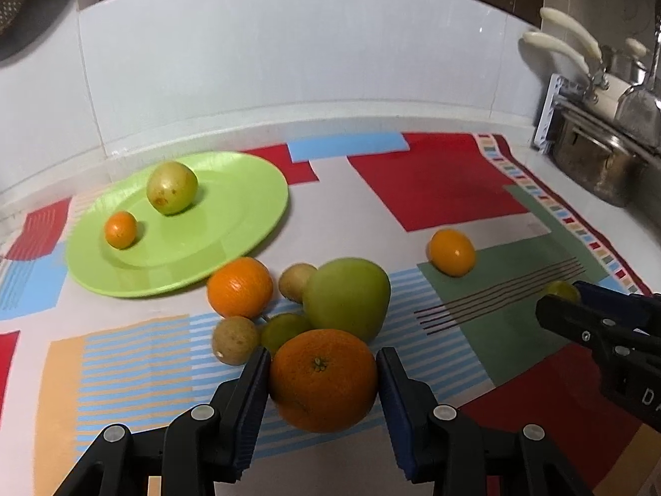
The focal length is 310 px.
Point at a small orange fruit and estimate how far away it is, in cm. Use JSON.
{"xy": [241, 287], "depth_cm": 16.8}
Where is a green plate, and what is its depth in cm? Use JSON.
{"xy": [241, 199], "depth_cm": 27.4}
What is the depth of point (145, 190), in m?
0.288
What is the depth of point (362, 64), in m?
0.322
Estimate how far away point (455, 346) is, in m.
0.176
